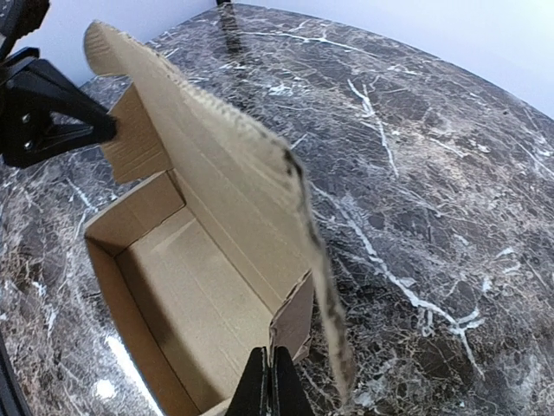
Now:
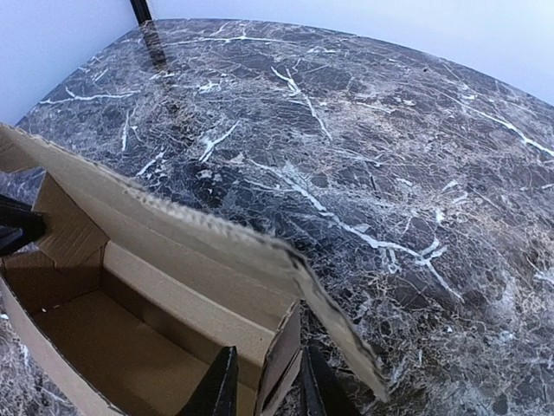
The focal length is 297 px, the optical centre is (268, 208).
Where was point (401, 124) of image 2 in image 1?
[471, 172]
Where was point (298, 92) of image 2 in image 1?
[371, 114]
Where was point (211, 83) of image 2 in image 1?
[283, 86]
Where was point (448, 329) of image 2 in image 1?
[461, 404]
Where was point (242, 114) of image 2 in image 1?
[310, 128]
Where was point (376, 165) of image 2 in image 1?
[437, 215]
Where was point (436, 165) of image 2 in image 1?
[497, 227]
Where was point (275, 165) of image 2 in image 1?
[335, 193]
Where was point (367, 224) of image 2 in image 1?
[413, 278]
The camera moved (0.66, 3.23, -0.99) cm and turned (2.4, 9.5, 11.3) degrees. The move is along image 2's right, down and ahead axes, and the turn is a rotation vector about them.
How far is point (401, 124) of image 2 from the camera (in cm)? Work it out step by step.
Same point in image 1: (471, 172)
Lens distortion: too large to triangulate
Depth ≈ 30.1 cm
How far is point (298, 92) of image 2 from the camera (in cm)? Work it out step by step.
Same point in image 1: (371, 114)
Lens distortion: too large to triangulate
Depth ≈ 34.8 cm
